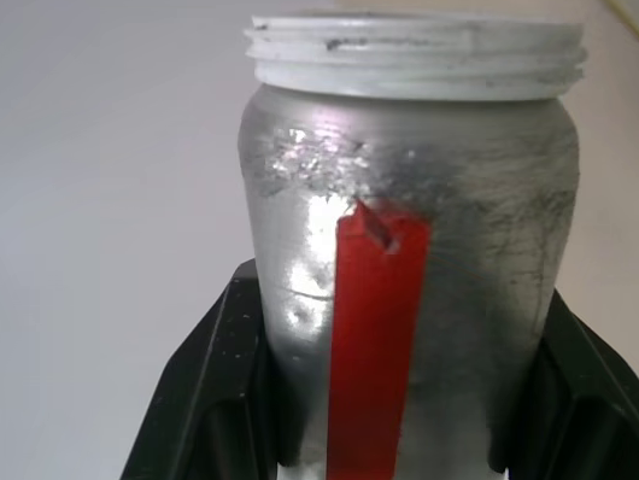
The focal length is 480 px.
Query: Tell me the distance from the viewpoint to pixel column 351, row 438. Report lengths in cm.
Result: Maybe 6.4 centimeters.
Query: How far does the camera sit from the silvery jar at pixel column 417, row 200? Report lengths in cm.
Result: Close to 5.3 centimeters.
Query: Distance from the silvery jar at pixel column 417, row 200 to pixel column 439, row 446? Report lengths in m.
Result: ~0.035 meters
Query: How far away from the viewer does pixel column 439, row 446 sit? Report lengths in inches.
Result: 2.6 inches, roughly.
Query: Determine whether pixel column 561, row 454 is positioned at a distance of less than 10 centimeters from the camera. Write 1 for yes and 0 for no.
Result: 1
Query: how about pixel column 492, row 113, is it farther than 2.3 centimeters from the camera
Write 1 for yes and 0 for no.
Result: 1
